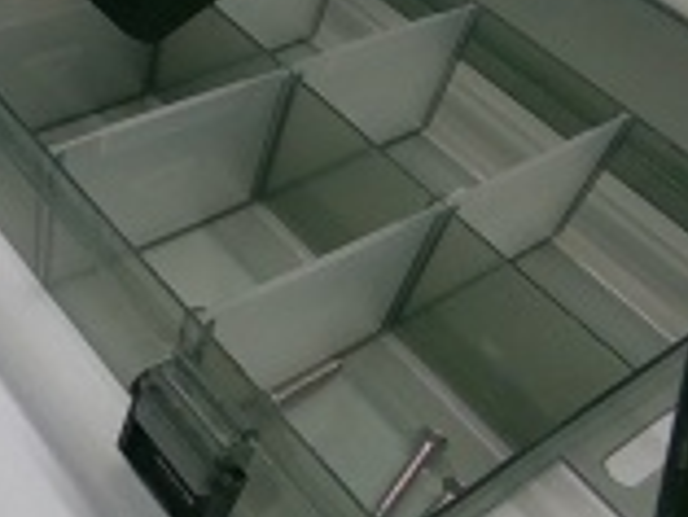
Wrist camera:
* **closer to camera (the point at (181,378) vs the point at (186,63)):** point at (181,378)
* **measured depth of the point at (265,251) (cm):** 23.5
* **estimated depth of the point at (409,304) (cm):** 21.9
* **measured depth of the point at (291,177) (cm):** 23.3
